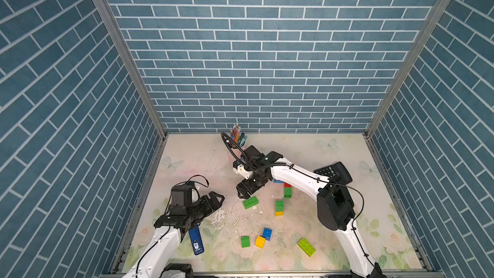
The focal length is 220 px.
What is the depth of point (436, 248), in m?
0.813
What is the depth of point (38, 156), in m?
0.552
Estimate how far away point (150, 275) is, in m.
0.447
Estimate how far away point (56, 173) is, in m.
0.608
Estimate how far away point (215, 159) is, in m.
1.119
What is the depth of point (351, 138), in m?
1.233
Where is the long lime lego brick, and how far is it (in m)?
(305, 244), 0.836 m
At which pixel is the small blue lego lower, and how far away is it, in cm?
(267, 233), 83.9 cm
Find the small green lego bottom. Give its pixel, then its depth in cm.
(245, 240), 83.8 cm
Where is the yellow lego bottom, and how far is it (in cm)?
(260, 241), 83.7 cm
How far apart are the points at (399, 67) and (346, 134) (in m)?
0.427
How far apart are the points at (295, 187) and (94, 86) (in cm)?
76.0
